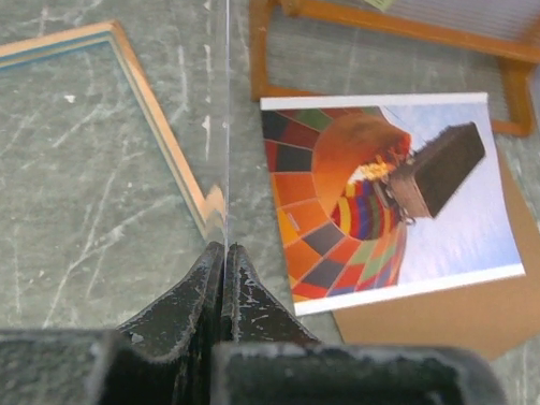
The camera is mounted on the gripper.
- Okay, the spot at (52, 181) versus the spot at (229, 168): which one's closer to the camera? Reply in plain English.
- Going with the spot at (52, 181).
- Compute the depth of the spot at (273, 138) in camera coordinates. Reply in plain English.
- I'd estimate 64.9 cm.
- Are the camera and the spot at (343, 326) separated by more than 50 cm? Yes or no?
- Yes
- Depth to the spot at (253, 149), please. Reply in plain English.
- Its depth is about 64.2 cm.
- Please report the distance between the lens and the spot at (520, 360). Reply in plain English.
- Its depth is about 69.6 cm.
